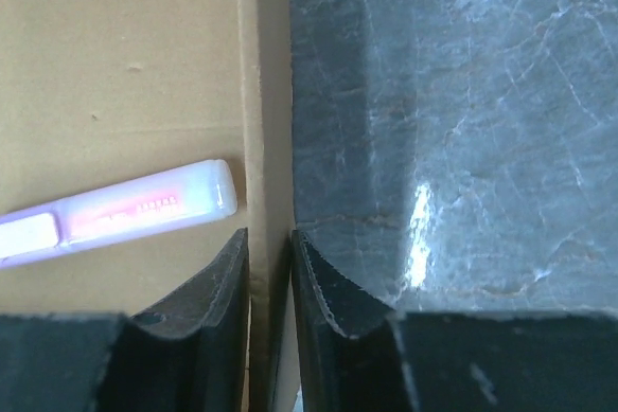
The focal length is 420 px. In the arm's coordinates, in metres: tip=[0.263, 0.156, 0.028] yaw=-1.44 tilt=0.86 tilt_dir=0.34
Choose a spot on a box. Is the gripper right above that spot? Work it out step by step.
Box: pixel (112, 53)
Going straight down, the gripper lands at: (280, 232)
Error right in the image ~ -0.070 m
Error up in the image ~ 0.074 m
Image right, in the arm's axes = (cos(yaw), sin(yaw)) = (cos(-1.44), sin(-1.44)) = (0.130, -0.991)
Image up, in the arm's axes = (-sin(yaw), cos(yaw)) = (0.991, 0.130)
Move = error right * image right + error up * image up = -0.070 * (0.130, -0.991) + 0.074 * (0.991, 0.130) = (0.064, 0.079) m
Goal = tip + move = (0.263, 0.156) + (0.064, 0.079) = (0.327, 0.235) m
Distance to move = sqrt(0.064**2 + 0.079**2) = 0.102 m
Lined up (within 0.02 m)? 0.102 >= 0.02, so no
